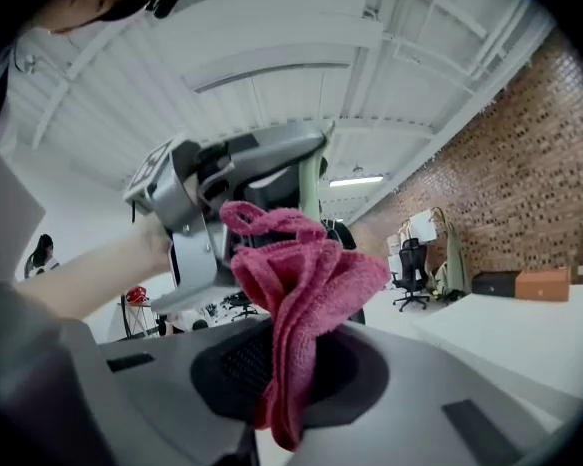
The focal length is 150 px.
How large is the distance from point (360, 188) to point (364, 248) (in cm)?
246.3

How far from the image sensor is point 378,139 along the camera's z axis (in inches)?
87.93

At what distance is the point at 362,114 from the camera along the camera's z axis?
1.752 m

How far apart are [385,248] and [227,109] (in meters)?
4.836

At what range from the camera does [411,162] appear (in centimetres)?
252.3

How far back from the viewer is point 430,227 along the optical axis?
1942mm

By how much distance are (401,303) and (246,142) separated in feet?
10.641

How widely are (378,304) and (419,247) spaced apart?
1.437 m

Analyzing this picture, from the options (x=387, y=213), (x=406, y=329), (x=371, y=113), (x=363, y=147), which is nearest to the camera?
(x=406, y=329)

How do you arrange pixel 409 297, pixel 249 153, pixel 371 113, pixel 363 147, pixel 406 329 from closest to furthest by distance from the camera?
pixel 249 153
pixel 406 329
pixel 371 113
pixel 409 297
pixel 363 147

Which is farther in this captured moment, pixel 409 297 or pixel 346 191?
pixel 346 191

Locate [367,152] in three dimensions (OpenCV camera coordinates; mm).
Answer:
(1490, -1595, 2611)

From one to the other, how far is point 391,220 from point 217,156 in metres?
4.471

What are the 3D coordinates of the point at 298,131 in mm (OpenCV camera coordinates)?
(5, -72, 96)

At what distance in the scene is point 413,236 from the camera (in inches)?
92.30

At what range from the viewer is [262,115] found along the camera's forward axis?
1.670 metres

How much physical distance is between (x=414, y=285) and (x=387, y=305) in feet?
2.674

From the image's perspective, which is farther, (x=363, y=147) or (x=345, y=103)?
(x=363, y=147)

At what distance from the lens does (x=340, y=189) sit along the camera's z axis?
13.717ft

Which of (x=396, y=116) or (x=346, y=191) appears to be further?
(x=346, y=191)

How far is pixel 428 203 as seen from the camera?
2.294 m

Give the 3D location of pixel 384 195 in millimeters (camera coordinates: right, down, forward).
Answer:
(2576, -1059, 3767)

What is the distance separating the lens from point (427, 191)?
2270 mm
